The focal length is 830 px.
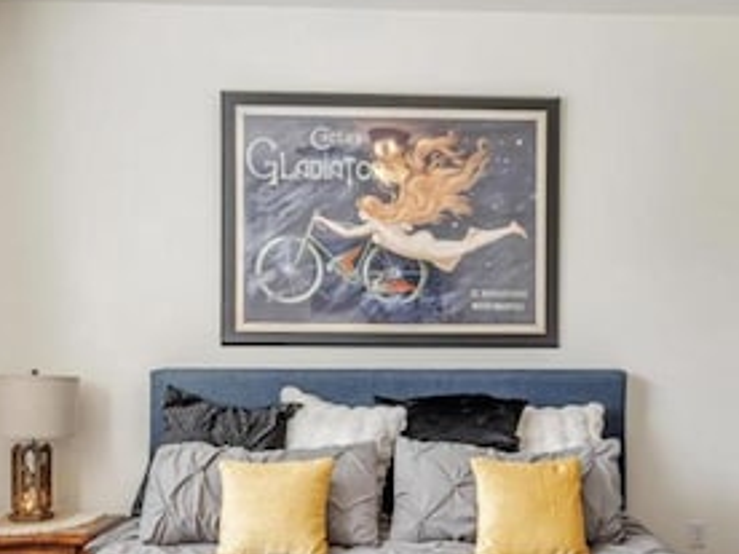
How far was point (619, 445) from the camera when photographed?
3.05 m

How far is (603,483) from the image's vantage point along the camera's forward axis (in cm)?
274

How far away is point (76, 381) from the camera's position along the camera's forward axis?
11.0 feet

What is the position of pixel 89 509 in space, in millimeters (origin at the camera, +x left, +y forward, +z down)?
(1164, 3520, 984)

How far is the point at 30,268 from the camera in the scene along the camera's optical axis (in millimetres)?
3614

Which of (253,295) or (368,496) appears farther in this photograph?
(253,295)

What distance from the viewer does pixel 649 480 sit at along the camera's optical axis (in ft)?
11.3

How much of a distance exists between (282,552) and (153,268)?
1.51 metres

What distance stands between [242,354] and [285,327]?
215 mm

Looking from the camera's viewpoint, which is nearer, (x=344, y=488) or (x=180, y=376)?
(x=344, y=488)

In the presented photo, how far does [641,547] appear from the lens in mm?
2616

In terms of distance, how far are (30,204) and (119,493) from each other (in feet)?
4.12

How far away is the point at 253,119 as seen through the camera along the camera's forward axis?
3.60 metres

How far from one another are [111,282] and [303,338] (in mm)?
835

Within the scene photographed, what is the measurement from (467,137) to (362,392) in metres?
1.15

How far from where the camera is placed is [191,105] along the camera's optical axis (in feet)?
12.0

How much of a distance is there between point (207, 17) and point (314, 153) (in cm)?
72

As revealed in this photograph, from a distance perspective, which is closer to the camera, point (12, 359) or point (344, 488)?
point (344, 488)

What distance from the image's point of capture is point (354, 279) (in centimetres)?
353

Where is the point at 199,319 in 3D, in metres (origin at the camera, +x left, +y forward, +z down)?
(0.71, 3.57, 0.19)

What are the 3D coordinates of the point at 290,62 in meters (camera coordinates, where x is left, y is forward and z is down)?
(0.32, 3.64, -0.88)
